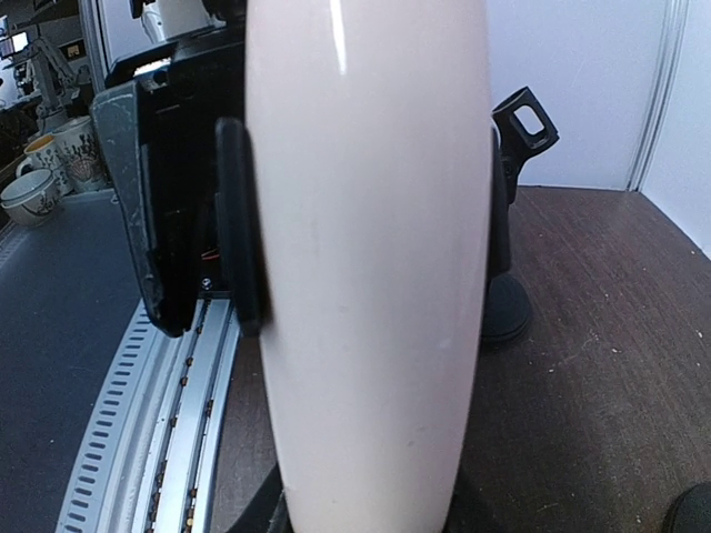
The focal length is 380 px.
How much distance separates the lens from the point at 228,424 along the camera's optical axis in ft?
0.885

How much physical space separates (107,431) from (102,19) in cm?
59.5

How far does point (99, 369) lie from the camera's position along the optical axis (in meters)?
0.296

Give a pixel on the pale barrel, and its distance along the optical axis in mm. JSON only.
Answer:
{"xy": [367, 278], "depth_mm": 48}

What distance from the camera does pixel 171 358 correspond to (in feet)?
1.037

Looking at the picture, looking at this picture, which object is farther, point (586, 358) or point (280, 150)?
point (586, 358)

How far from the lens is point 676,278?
0.405 meters

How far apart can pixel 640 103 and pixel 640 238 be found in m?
0.311

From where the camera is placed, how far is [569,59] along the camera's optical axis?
0.515 m

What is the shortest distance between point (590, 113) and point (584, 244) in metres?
0.301

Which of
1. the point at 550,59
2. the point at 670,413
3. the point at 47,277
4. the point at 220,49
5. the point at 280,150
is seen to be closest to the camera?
the point at 280,150

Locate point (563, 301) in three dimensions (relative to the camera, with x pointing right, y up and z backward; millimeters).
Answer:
(225, -42, -377)

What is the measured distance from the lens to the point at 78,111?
0.854 metres

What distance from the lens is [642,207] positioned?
56.4 cm

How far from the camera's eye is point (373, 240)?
4.7 centimetres

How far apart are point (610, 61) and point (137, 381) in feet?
2.756

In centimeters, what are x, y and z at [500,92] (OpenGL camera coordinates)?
(23.2, 28.5, -55.5)

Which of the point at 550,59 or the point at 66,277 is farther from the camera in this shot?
the point at 550,59
